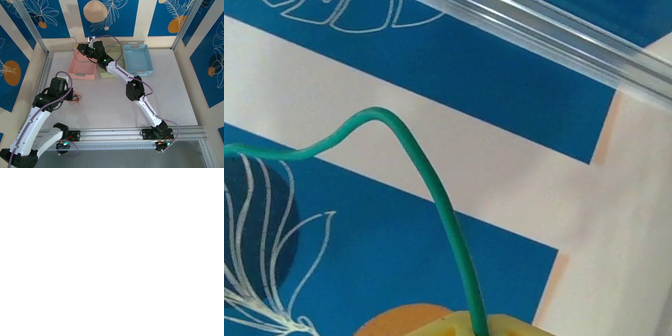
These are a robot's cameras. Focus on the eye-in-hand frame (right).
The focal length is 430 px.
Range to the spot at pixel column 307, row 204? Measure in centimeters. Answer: 47.2
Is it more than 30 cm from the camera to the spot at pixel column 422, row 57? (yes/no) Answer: yes
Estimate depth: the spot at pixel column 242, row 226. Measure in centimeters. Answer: 46.6
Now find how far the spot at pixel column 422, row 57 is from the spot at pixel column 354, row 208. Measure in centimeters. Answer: 18.6
